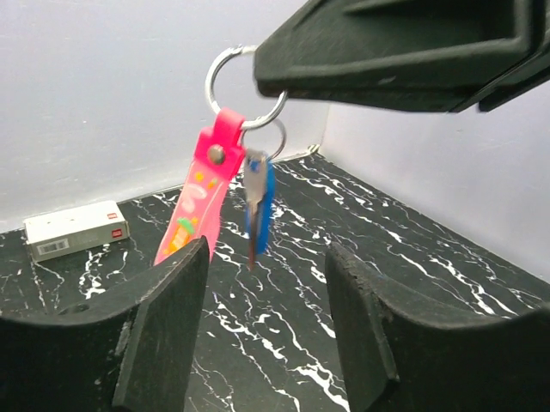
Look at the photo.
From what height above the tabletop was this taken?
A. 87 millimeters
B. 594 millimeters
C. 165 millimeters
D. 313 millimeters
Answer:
D
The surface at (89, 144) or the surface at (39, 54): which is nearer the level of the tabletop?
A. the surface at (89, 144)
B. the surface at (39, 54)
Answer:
A
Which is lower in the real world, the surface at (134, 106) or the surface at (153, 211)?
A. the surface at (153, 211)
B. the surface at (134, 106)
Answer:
A
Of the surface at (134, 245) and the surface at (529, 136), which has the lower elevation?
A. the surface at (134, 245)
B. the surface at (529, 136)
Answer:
A
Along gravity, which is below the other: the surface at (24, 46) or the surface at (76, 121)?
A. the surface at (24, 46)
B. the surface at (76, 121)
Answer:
B
